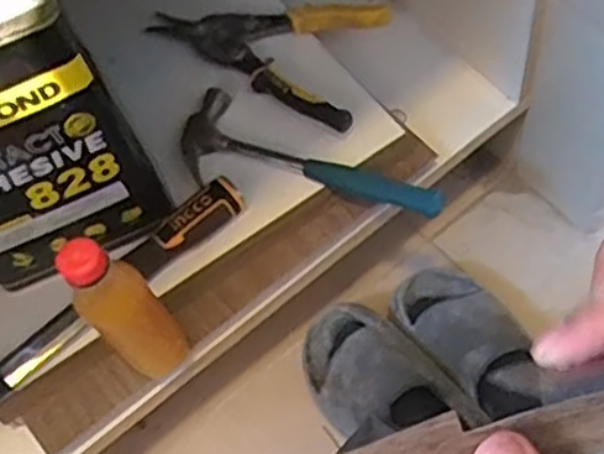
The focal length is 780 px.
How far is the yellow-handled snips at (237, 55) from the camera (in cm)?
75.7
